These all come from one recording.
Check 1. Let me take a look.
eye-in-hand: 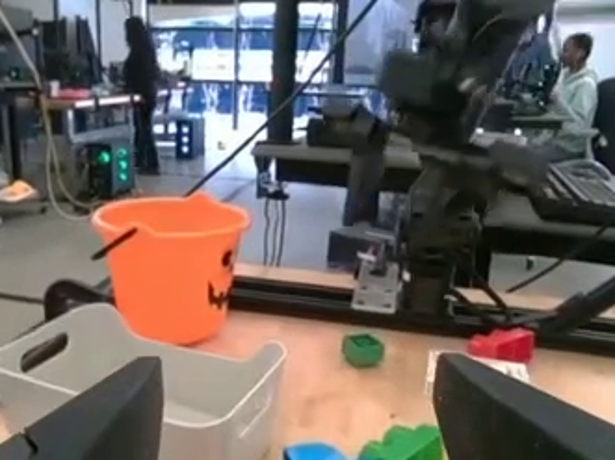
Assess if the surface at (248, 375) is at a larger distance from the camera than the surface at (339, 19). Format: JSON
{"value": false}
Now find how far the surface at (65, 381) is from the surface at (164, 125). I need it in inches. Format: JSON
{"value_in": 194}
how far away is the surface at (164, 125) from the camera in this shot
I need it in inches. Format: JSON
{"value_in": 204}
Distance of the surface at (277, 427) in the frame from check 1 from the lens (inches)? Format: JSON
{"value_in": 19}
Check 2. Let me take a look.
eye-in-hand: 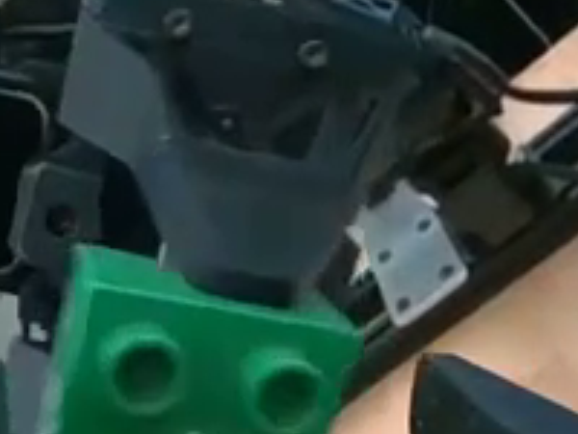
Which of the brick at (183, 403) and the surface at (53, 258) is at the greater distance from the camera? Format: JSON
{"value": "surface at (53, 258)"}
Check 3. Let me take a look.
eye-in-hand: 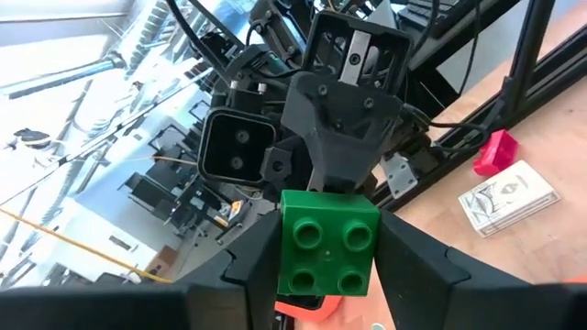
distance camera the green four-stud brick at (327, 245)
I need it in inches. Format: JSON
{"value_in": 4}
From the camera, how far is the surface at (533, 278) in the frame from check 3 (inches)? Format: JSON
{"value_in": 12}
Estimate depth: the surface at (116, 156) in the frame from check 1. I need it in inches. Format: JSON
{"value_in": 178}
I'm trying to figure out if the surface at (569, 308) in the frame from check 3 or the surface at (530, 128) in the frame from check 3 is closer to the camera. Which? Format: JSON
{"value": "surface at (569, 308) in the frame from check 3"}
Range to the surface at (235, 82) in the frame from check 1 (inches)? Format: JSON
{"value_in": 200}
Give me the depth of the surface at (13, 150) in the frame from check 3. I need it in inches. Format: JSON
{"value_in": 143}
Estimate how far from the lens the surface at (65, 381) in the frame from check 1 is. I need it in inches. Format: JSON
{"value_in": 19}
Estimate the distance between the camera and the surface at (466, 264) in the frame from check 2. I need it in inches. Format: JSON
{"value_in": 21}
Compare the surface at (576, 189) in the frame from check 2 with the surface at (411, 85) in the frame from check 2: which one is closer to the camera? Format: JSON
{"value": "surface at (411, 85) in the frame from check 2"}
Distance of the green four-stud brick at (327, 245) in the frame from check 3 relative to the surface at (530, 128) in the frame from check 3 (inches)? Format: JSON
{"value_in": 18}
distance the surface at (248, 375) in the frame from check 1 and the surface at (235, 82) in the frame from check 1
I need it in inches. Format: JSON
{"value_in": 191}
